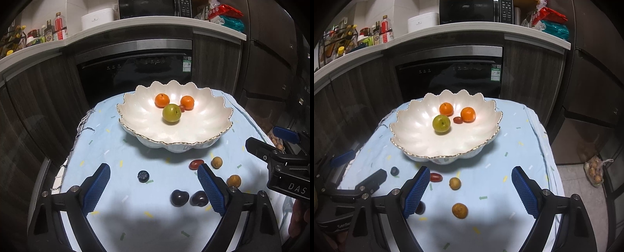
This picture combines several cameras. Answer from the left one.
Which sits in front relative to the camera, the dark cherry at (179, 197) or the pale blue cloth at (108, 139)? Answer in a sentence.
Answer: The dark cherry is nearer the lens.
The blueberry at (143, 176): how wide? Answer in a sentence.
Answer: It measures about 2.2 cm.
